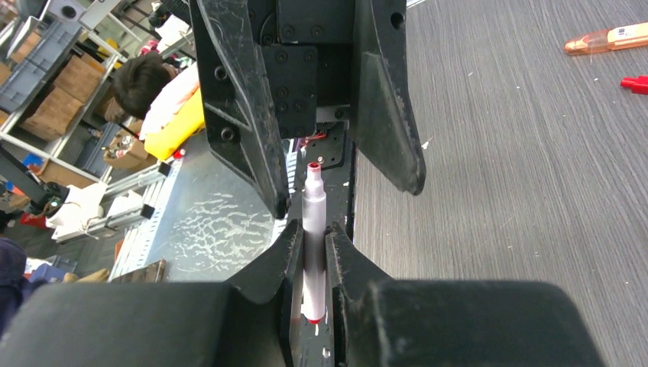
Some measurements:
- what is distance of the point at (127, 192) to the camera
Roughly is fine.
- 86 cm.
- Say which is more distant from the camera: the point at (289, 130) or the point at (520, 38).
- The point at (520, 38).
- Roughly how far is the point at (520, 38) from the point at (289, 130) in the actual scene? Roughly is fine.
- 41 cm.
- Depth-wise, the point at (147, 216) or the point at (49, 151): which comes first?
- The point at (147, 216).
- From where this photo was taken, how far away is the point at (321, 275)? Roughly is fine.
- 13 cm.
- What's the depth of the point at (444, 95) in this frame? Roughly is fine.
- 46 cm.
